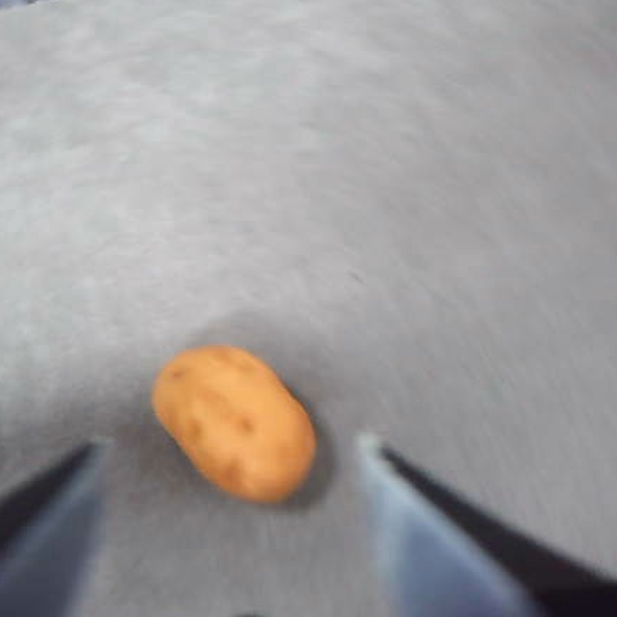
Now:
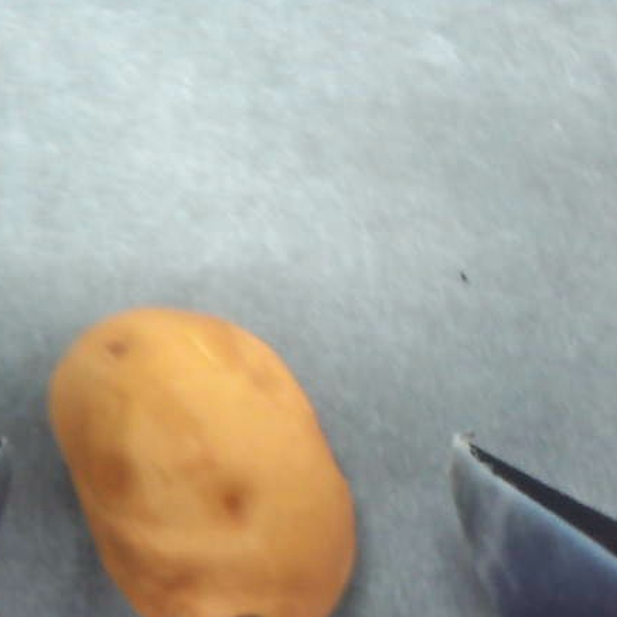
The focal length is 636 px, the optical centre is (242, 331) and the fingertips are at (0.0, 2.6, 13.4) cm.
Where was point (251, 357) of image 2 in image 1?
[237, 359]
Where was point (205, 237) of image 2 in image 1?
[205, 302]
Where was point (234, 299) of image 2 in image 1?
[230, 331]
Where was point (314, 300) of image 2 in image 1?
[274, 317]
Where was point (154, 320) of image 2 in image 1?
[189, 356]
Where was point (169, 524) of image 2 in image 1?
[221, 445]
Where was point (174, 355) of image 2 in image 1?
[202, 369]
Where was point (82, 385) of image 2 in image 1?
[166, 396]
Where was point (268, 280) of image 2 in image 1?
[245, 315]
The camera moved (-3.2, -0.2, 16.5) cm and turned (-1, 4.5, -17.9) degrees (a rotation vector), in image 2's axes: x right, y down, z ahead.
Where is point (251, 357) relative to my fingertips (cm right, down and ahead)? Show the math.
Same point in image 1: (237, 359)
Lens distortion: small
With the camera's turn undone = (237, 359) rotated by (1, -4.5, 17.9) degrees = (181, 337)
Shift in x = 181 − 251 = -70 px
Pixels from centre = 181 − 242 = -61 px
Depth = (focal length × move right − pixels from centre × move ahead) / shift = (636 × (-3.2) − (-61) × 16.5) / (-70) = (-2035.2 − (-1006.5)) / (-70) = -1028.7 / (-70) = 14.7 cm
Right of the camera = (x − centre x) × depth / focal length = (251 − 242) × 14.7 / 636 = 0.2 cm
Down from the camera = (y − centre y) × depth / focal length = (357 − 331) × 14.7 / 636 = 0.6 cm
Offset = (right, down, depth) − fingertips = (0.2, 0.6, 14.7) − (0.0, 2.6, 13.4) = (0.2, -2.0, 1.3) cm
Would closing now pinch that exact spot? no
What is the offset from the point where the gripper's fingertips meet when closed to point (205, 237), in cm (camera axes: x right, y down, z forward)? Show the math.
Same point in image 1: (205, 302)
Lens distortion: small
With the camera's turn undone = (205, 302) rotated by (1, -4.5, 17.9) degrees = (168, 273)
Shift in x = 168 − 205 = -37 px
Pixels from centre = 168 − 242 = -74 px
Depth = (focal length × move right − pixels from centre × move ahead) / shift = (636 × (-3.2) − (-74) × 16.5) / (-37) = (-2035.2 − (-1221)) / (-37) = -814.2 / (-37) = 22.0 cm
Right of the camera = (x − centre x) × depth / focal length = (205 − 242) × 22.0 / 636 = -1.3 cm
Down from the camera = (y − centre y) × depth / focal length = (237 − 331) × 22.0 / 636 = -3.3 cm
Offset = (right, down, depth) − fingertips = (-1.3, -3.3, 22.0) − (0.0, 2.6, 13.4) = (-1.3, -5.9, 8.6) cm
Would closing now pinch that exact spot? no
